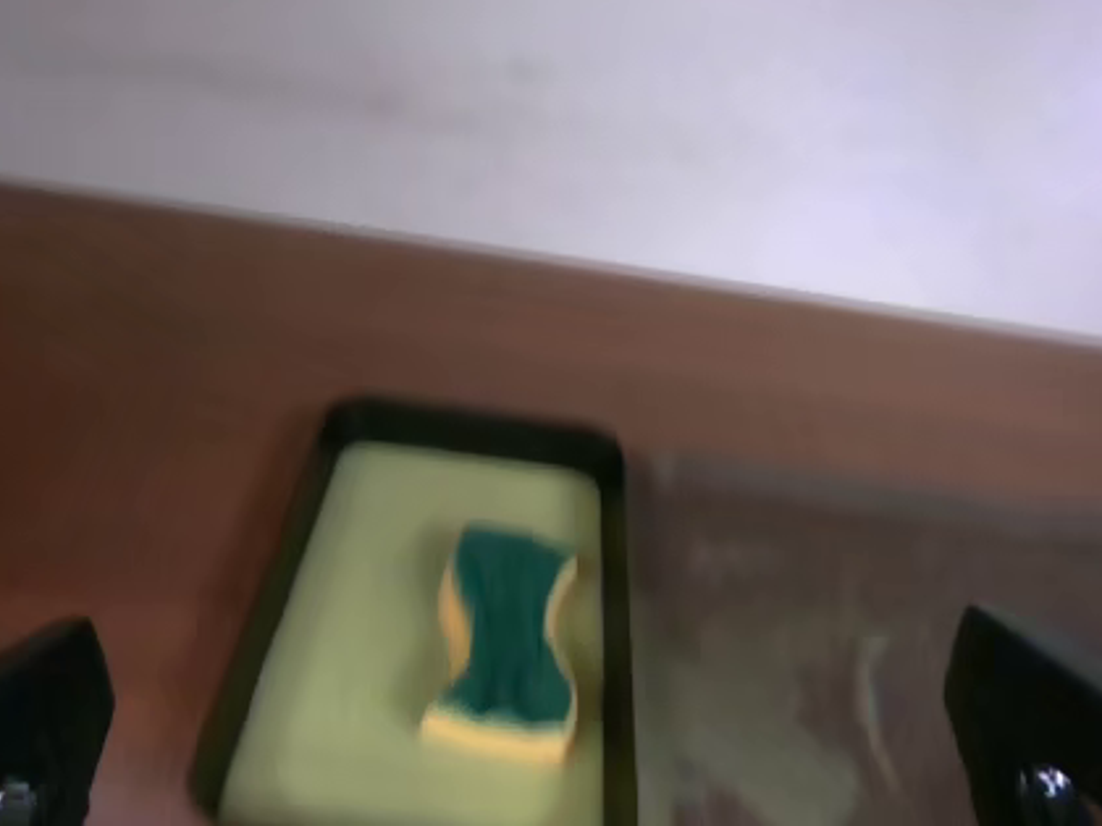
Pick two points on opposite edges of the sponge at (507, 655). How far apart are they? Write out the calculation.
Actual size ≈ 11.6 cm
Edges: (493, 757), (524, 536)
Size in the image = sqrt((524 - 493)^2 + (757 - 536)^2) = 223 px
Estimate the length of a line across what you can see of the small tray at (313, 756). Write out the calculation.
Actual size ≈ 19.9 cm
Edges: (253, 612), (625, 612)
Size in the image = 625 - 253 = 372 px
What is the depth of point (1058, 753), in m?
0.08
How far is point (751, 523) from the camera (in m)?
0.56
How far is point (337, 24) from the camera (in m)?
0.68
